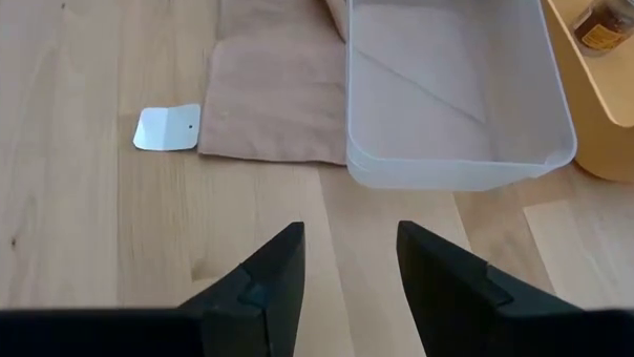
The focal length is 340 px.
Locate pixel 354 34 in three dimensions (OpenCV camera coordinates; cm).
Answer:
(3.2, -12.2, 28.5)

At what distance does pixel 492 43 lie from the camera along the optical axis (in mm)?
283

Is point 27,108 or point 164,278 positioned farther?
point 27,108

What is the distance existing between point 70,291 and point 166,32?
20.8 centimetres

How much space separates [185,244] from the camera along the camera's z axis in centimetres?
22.4

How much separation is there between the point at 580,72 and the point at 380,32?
5.89 inches

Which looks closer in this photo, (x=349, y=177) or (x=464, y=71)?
(x=349, y=177)

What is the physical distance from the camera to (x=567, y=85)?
9.45 inches

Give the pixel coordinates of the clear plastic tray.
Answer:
[458, 89]

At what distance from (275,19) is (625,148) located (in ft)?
0.885

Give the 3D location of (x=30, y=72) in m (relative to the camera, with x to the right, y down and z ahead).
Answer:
(-0.224, -0.083, 0.265)

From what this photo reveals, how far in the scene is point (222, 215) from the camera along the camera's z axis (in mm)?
232

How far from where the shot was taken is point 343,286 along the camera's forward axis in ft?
0.716

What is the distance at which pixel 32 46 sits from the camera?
0.273 metres

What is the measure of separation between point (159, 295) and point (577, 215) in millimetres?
293

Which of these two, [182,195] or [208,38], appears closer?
[182,195]

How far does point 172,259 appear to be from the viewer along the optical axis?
8.68 inches

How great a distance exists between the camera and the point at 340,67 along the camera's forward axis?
0.274 meters
